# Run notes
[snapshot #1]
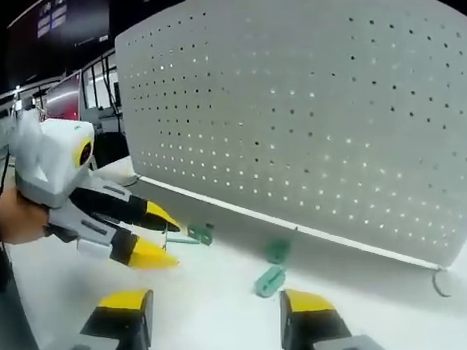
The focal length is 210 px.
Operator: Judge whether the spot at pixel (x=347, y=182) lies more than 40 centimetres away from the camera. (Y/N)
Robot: N
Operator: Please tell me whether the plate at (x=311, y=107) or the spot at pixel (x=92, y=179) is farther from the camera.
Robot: the plate at (x=311, y=107)
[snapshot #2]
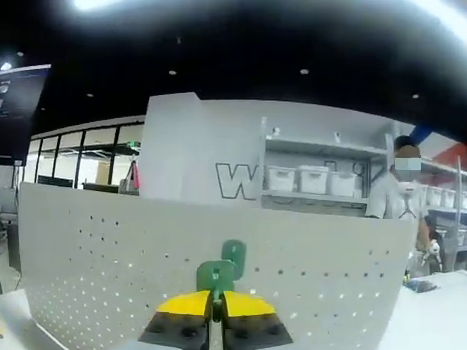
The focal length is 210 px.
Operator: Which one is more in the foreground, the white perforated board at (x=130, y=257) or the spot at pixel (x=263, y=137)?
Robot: the white perforated board at (x=130, y=257)
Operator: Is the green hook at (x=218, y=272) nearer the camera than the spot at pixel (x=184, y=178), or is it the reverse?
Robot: the green hook at (x=218, y=272)
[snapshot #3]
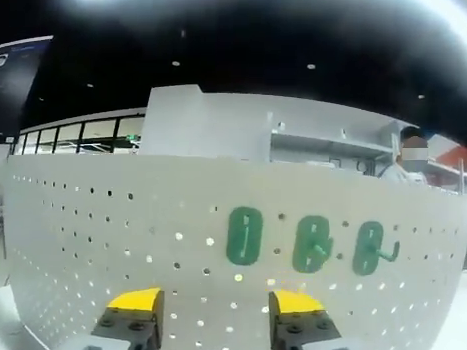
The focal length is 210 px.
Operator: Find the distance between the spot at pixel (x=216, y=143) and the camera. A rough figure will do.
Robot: 268 centimetres
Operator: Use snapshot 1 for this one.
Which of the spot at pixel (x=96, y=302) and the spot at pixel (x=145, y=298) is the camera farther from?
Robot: the spot at pixel (x=96, y=302)
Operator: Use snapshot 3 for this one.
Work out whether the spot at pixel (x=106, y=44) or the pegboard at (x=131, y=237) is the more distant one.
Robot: the spot at pixel (x=106, y=44)
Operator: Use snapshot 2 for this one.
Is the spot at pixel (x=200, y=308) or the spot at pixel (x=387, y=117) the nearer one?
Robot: the spot at pixel (x=200, y=308)
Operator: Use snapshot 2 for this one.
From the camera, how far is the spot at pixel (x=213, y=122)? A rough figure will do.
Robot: 284 centimetres
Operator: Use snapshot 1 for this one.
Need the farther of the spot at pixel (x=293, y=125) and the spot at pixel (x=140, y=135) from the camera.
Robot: the spot at pixel (x=140, y=135)
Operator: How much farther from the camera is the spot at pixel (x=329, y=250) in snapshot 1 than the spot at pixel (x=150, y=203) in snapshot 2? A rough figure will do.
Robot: 4 centimetres
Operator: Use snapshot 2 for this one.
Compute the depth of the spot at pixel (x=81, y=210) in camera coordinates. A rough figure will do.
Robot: 25 centimetres
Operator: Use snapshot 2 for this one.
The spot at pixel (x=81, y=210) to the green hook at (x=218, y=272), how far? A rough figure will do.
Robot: 25 centimetres
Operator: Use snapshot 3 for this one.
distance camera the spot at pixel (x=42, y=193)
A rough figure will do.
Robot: 19 centimetres
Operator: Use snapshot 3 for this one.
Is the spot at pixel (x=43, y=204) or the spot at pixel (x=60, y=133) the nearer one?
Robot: the spot at pixel (x=43, y=204)
